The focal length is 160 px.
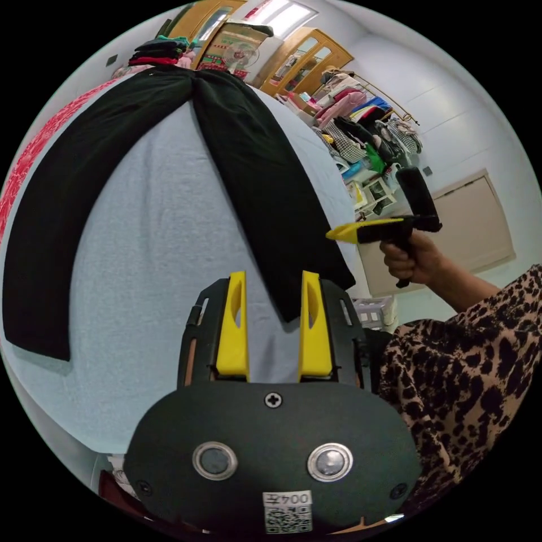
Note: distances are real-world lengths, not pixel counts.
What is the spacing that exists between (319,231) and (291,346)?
0.25m

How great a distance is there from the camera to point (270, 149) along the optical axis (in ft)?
1.11

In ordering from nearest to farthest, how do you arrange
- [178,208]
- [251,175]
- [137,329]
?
[137,329]
[178,208]
[251,175]

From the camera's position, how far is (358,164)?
1.35 metres

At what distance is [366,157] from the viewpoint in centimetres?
127.8

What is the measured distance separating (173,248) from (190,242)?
0.087 ft

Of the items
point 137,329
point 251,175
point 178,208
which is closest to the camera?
point 137,329

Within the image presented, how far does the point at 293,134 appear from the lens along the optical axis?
0.47m

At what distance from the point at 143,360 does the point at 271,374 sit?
0.614ft

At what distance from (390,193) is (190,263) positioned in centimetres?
219.0

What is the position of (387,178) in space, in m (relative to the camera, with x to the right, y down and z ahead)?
(1.347, -1.142, 1.366)

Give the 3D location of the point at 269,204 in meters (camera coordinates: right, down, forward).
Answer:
(-0.006, -0.140, 0.294)

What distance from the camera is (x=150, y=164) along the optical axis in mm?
189

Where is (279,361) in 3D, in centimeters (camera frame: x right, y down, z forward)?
(1.3, 14.0, 24.0)

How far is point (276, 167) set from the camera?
0.33 m

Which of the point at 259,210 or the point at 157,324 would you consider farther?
the point at 259,210

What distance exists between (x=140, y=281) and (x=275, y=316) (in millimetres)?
206

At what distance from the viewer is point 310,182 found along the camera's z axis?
0.38 m

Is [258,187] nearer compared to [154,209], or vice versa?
[154,209]

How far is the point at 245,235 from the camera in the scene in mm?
259

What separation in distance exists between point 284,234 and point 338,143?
1.61 m

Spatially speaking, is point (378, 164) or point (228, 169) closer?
point (228, 169)

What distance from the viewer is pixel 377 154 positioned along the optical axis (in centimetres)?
123.1
